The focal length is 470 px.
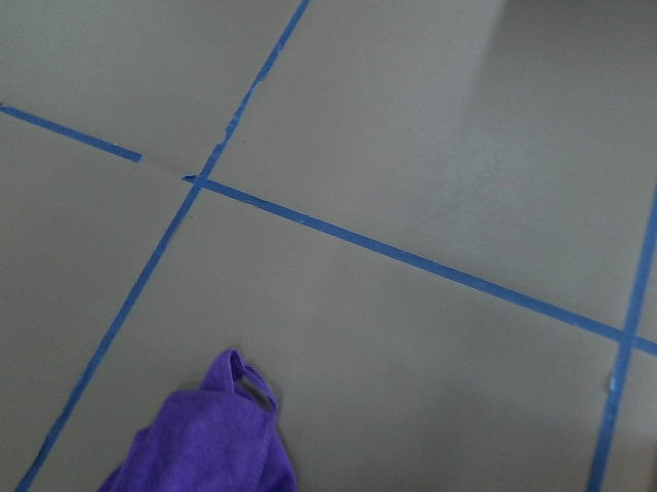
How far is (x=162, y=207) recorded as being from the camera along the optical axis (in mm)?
461

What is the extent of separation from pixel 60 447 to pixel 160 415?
0.10m

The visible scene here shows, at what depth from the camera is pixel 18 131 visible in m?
0.51

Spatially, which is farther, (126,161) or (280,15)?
(280,15)

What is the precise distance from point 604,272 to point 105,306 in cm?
43.7

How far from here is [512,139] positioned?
452 millimetres

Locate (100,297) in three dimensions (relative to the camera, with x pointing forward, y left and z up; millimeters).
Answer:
(433, 210, -49)

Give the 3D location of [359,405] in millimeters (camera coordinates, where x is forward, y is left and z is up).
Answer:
(380, -24, -129)

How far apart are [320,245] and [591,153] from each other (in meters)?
0.27

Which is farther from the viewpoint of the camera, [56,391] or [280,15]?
[280,15]

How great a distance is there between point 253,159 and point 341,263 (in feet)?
0.47

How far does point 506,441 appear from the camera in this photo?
0.36 meters

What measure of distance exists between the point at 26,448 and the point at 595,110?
592mm

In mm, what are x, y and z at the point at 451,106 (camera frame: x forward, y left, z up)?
(472, -121, 138)

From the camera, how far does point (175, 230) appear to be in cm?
45.1

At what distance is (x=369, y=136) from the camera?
1.538 ft

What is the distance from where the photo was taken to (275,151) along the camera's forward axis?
47.2 cm

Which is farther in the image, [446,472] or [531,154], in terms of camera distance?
[531,154]

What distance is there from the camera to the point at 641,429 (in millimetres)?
354

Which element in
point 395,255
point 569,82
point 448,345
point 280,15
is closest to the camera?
point 448,345

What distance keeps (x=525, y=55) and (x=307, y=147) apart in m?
0.24

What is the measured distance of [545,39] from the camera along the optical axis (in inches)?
19.26

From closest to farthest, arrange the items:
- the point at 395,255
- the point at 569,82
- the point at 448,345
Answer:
1. the point at 448,345
2. the point at 395,255
3. the point at 569,82
